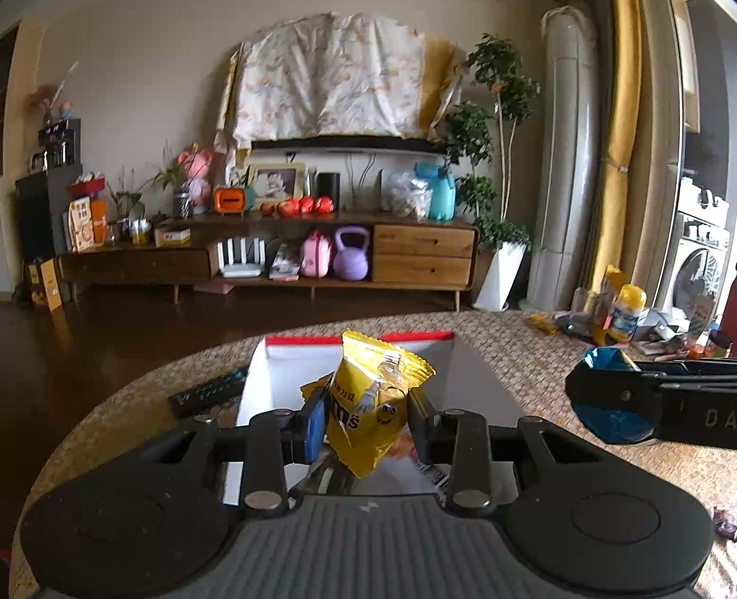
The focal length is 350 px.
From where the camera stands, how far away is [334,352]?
13.64 inches

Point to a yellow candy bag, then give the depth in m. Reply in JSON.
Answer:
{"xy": [372, 412], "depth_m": 0.133}

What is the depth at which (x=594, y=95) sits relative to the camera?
1270 millimetres

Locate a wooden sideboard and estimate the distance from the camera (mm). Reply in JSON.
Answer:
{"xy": [337, 283], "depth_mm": 1718}

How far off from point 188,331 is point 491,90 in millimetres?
1872

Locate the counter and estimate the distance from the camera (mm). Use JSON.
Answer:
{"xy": [538, 341], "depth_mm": 574}

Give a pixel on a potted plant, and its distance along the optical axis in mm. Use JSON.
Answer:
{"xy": [502, 222], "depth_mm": 1678}

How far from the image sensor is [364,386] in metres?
0.134

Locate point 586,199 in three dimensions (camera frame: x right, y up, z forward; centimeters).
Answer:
(108.3, 50.9, 148.1)

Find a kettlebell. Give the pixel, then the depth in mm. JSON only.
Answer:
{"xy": [350, 254], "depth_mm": 1682}

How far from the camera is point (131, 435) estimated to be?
0.311 metres

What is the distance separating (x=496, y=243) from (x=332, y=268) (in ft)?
2.669

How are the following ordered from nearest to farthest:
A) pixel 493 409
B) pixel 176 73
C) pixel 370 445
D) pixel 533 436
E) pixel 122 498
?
pixel 122 498 → pixel 533 436 → pixel 370 445 → pixel 493 409 → pixel 176 73

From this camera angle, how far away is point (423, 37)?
1447mm

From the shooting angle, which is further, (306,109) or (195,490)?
(306,109)

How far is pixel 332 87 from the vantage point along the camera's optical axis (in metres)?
1.521

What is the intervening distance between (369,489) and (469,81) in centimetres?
186.3

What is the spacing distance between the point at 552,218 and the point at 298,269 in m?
1.307

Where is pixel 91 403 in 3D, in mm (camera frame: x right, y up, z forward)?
(-1033, -377, 977)

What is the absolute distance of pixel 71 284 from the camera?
164.5 centimetres

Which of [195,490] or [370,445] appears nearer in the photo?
[195,490]

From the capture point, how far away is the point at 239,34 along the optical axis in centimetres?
146.3

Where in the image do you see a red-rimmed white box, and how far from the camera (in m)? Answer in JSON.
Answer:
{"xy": [277, 369], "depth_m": 0.345}
